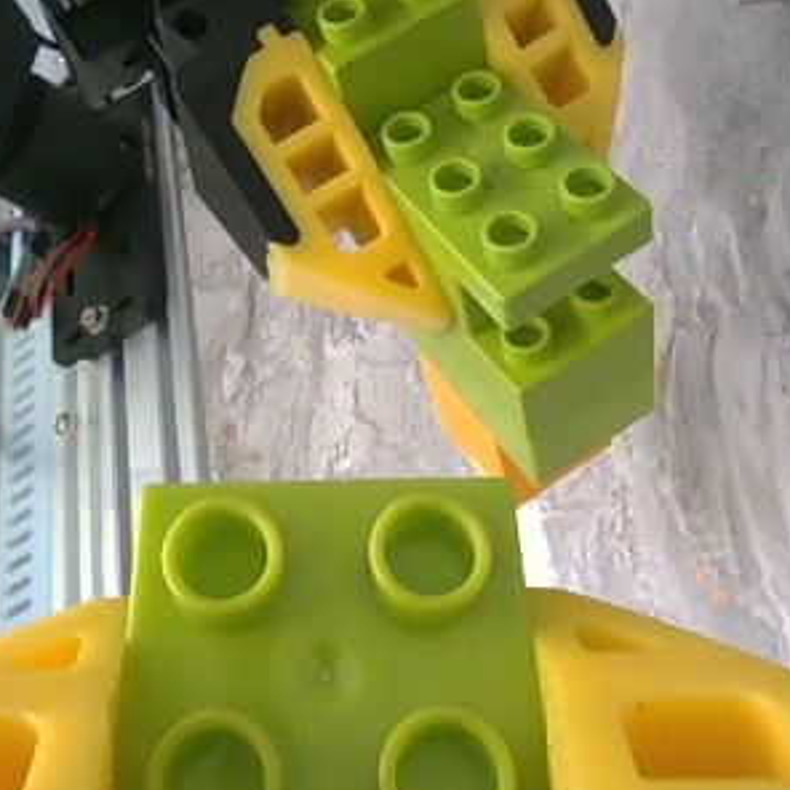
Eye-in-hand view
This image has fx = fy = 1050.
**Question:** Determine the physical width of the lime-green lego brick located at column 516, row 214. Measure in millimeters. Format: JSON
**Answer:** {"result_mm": 33}

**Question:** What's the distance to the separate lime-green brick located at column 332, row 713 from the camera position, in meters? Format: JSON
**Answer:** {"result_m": 0.076}

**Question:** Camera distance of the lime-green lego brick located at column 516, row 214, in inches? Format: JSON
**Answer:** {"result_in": 6.9}

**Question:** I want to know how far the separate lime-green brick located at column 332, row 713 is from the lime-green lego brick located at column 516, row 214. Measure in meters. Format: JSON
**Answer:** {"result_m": 0.113}

